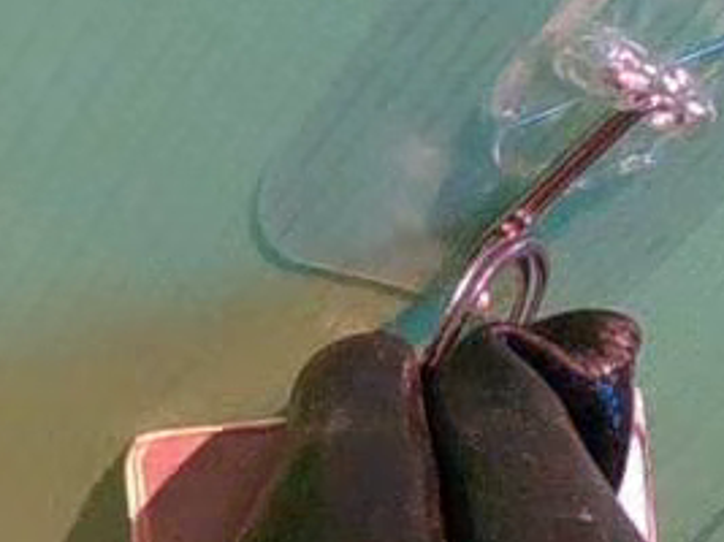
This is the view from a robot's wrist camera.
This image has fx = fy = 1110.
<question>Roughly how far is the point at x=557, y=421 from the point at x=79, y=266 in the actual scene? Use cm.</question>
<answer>4.1 cm</answer>
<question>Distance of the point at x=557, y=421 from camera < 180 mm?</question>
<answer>Yes</answer>
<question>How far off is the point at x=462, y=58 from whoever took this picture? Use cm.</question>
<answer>9.4 cm</answer>
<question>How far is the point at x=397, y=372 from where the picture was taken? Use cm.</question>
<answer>9.5 cm</answer>
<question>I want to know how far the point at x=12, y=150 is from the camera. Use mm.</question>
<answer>81 mm</answer>
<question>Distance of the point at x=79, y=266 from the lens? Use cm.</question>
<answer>9.0 cm</answer>
